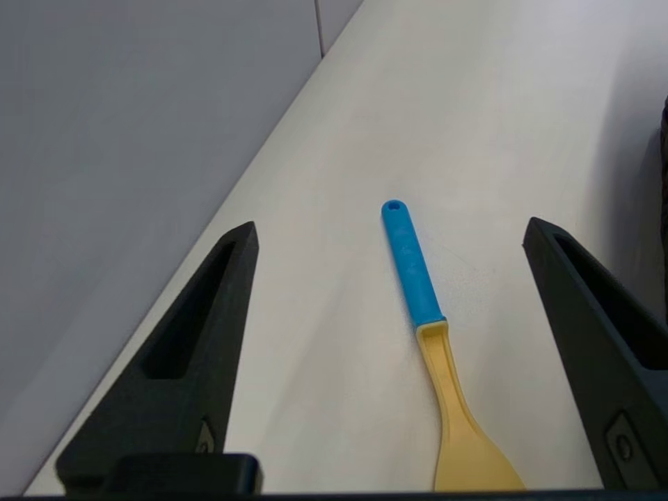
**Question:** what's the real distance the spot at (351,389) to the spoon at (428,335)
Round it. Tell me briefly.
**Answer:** Approximately 5 centimeters.

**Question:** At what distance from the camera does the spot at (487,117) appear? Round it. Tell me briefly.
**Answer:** 29 centimeters from the camera.

